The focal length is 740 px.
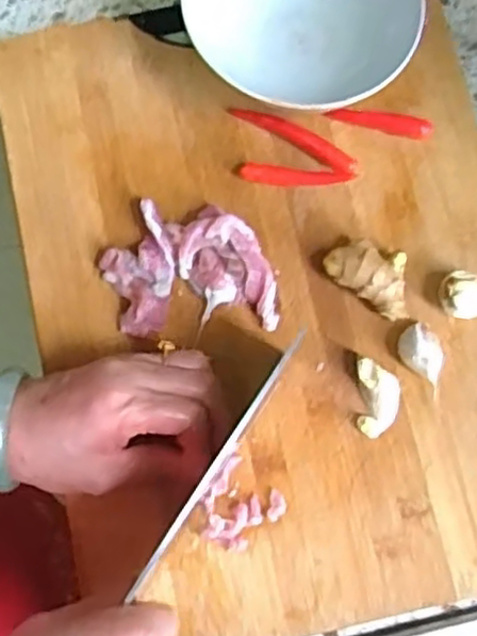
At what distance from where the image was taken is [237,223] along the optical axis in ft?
1.418

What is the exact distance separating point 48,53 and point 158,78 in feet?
0.243

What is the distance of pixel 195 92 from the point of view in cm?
47.7

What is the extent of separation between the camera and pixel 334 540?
1.337ft

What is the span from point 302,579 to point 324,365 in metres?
0.120

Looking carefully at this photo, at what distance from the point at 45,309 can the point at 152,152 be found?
0.389 feet

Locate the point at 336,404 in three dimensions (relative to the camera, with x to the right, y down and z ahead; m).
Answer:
(0.057, 0.050, 0.427)

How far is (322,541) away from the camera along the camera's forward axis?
0.408 meters

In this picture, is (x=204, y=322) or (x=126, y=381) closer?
(x=126, y=381)

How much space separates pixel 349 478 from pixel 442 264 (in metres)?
0.138

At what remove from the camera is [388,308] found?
424 mm

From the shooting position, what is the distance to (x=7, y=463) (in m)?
0.384

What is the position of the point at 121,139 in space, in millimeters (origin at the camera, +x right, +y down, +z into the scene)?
(-73, -112, 473)

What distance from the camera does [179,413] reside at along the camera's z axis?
0.381 meters

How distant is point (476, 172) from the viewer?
0.452 meters

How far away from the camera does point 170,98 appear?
47.7 centimetres

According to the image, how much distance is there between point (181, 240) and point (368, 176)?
4.83 inches

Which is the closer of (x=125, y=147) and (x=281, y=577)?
(x=281, y=577)

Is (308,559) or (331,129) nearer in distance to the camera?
(308,559)

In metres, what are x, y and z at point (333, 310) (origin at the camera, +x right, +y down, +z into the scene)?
(0.057, -0.004, 0.440)

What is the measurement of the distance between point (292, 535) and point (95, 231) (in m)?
0.215
